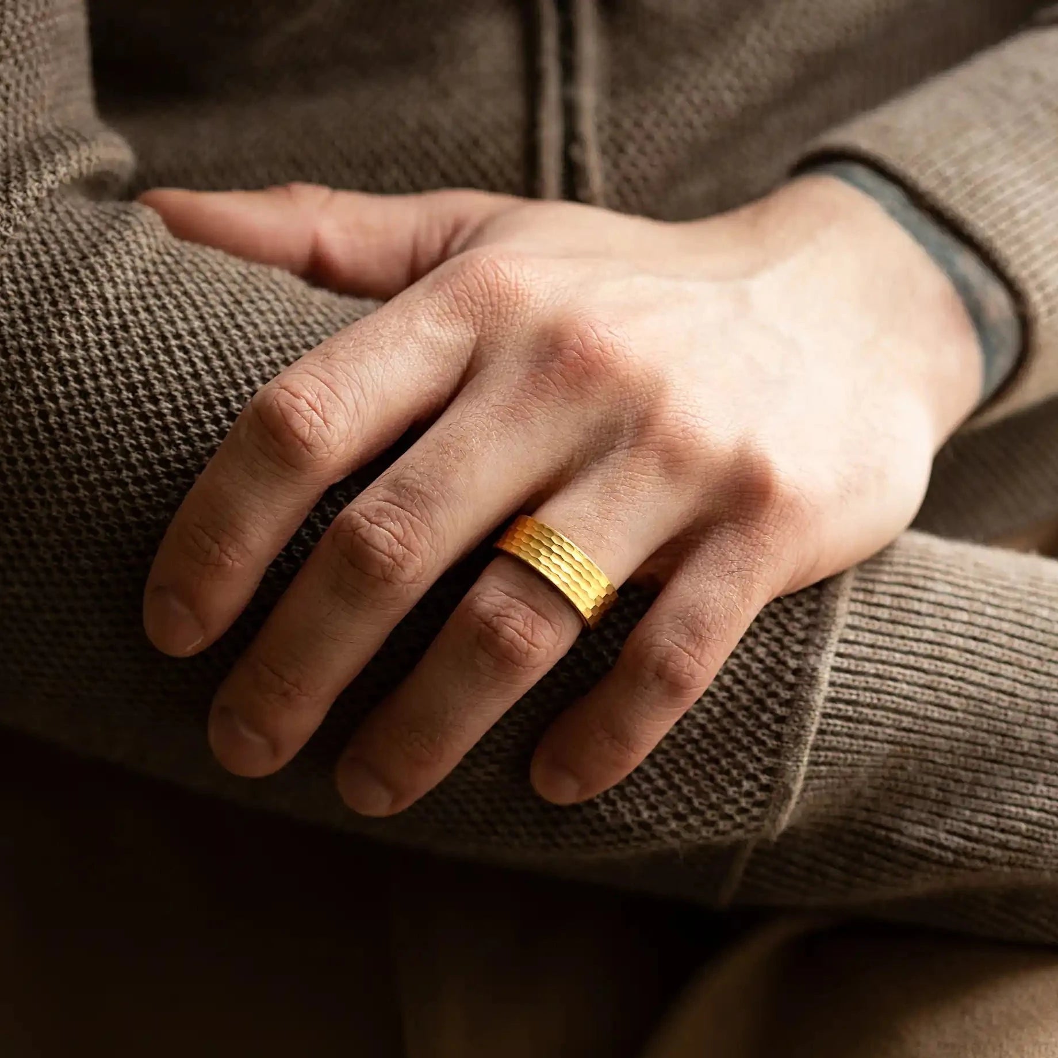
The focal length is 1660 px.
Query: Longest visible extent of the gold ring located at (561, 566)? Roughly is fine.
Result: around 2 cm
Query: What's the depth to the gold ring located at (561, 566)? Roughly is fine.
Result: around 27 cm
